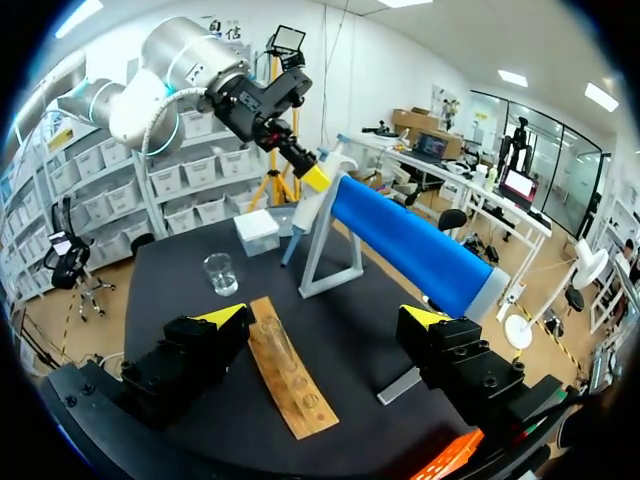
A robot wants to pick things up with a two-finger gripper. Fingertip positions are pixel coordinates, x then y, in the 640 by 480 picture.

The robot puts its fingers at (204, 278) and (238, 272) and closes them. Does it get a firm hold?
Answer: Yes

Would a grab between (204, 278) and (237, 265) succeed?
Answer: Yes

